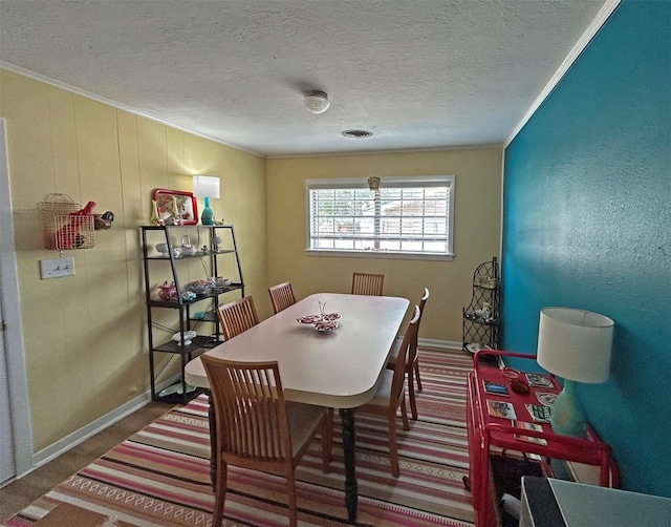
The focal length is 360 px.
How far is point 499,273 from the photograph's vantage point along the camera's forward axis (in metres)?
3.91

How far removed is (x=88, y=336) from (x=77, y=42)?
1816 millimetres

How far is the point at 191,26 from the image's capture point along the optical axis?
1527mm

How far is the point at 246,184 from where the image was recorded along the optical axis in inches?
169

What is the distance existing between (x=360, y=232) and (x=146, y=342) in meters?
2.65

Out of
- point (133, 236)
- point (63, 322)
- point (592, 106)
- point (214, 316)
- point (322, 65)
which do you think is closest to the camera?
point (592, 106)

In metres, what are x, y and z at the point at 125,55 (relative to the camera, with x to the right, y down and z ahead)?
(-1.06, -1.05, 1.80)

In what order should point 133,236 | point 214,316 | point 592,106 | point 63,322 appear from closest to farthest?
point 592,106 < point 63,322 < point 133,236 < point 214,316

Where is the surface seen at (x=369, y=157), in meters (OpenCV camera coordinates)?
(0.41, -1.27, 4.29)

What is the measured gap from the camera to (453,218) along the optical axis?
407 centimetres

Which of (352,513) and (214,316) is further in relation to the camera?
(214,316)

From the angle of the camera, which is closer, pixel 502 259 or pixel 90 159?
pixel 90 159

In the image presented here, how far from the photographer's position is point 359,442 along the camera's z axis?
2426mm

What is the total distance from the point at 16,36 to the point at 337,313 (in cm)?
240

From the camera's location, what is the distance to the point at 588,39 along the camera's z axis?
155 cm

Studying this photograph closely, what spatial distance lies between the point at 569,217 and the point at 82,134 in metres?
2.96

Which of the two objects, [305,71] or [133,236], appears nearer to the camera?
[305,71]

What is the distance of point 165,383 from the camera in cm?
320

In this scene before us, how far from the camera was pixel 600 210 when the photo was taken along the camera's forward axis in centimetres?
141

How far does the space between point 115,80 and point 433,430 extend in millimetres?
3068

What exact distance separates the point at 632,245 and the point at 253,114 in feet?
8.36

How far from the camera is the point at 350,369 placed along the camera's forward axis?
1801mm

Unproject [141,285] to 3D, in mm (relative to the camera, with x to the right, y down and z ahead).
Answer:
(-1589, 176, 2918)
